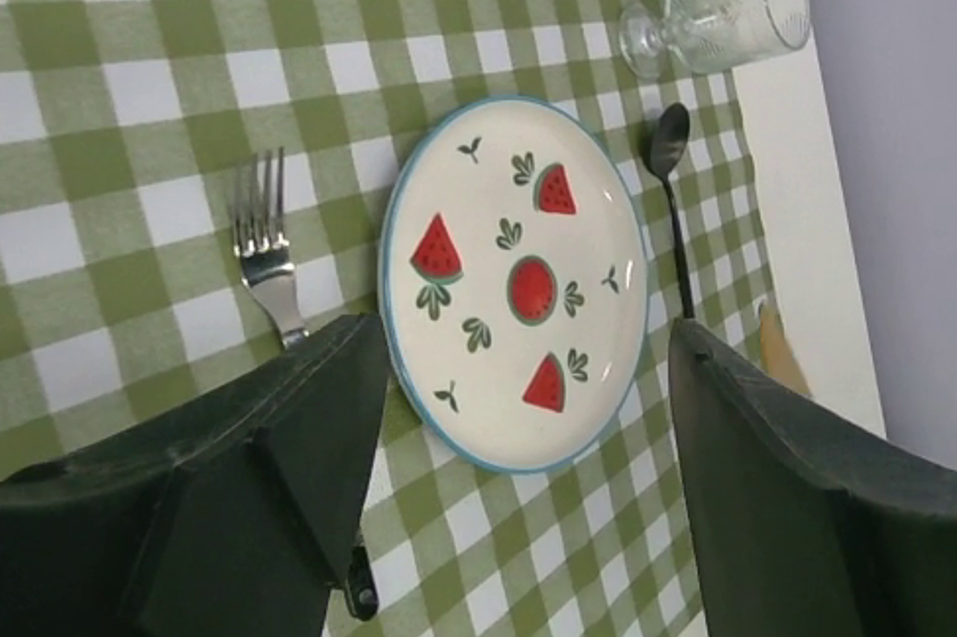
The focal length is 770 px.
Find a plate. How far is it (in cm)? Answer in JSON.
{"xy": [511, 250], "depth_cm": 43.1}
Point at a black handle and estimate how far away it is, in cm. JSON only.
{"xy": [678, 236], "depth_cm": 56.3}
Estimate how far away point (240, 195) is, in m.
0.324
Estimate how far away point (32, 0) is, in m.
0.273
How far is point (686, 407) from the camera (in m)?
0.128
